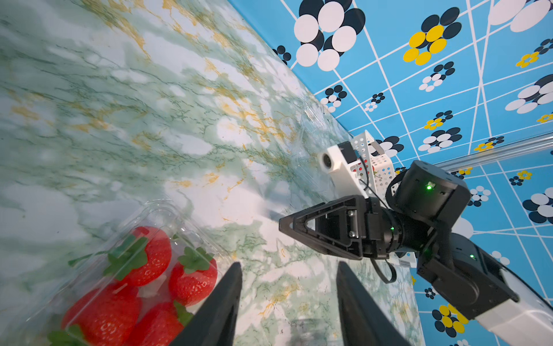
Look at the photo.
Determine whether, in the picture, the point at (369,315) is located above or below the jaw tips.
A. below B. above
A. below
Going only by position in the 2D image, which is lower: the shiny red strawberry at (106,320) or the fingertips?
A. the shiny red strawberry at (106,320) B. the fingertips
A. the shiny red strawberry at (106,320)
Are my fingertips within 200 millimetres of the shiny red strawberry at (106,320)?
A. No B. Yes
B. Yes
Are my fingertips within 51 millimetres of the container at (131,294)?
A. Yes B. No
B. No
